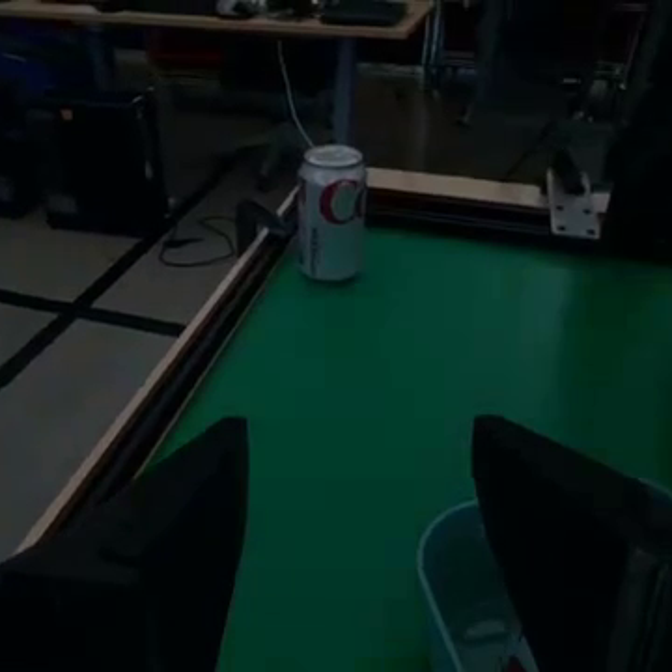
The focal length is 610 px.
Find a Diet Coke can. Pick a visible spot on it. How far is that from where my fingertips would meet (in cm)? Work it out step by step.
Where the fingertips would meet: at (355, 448), depth ≈ 11.0 cm
Diet Coke can: at (329, 196), depth ≈ 54.2 cm
Forward = object depth - fingertip depth = 54.2 - 11.0 = 43.2 cm
Right of the fingertips ≈ 1.7 cm
Down from the fingertips ≈ -14.9 cm
Distance = √(forward² + right² + down²) = √(43.2² + 1.7² + (-14.9)²) = 45.7 cm
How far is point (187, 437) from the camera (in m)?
0.441
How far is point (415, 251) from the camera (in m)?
0.662
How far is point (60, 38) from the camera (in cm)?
273.9
